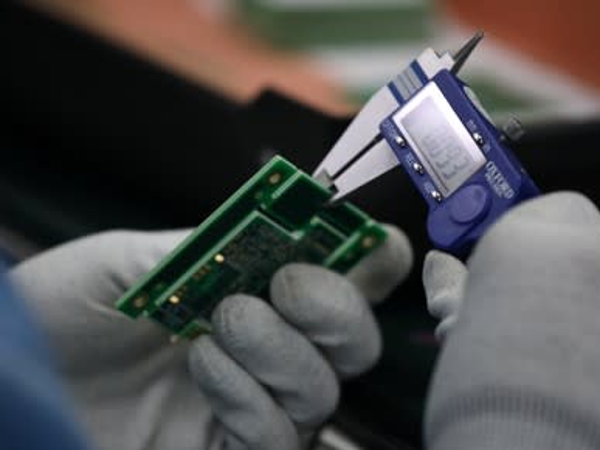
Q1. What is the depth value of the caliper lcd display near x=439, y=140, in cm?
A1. 48.8 cm

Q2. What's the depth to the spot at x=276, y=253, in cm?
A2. 55.0 cm

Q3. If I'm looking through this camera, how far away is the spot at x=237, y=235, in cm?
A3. 52.1 cm

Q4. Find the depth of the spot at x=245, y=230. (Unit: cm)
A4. 52.0 cm

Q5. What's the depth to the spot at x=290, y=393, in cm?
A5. 56.1 cm

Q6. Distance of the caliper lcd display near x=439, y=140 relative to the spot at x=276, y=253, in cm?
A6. 9.9 cm

